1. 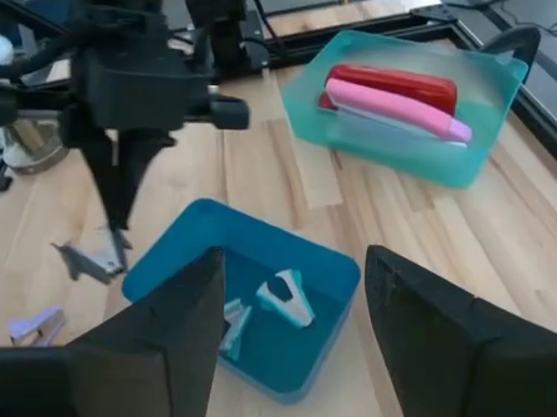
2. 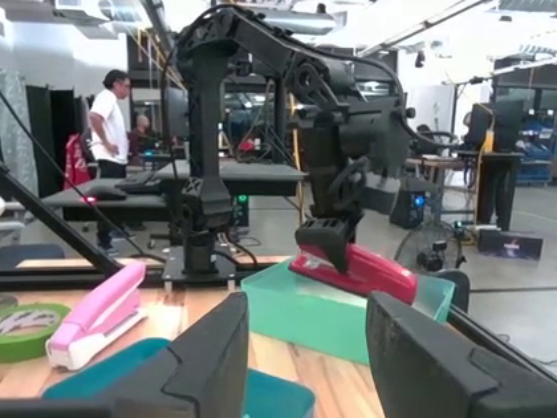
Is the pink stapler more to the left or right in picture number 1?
right
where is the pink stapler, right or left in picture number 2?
left
